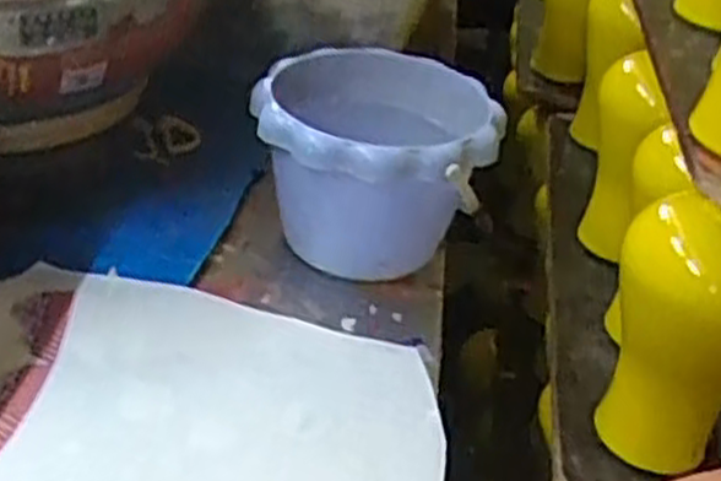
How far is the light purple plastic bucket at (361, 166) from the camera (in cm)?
66.9
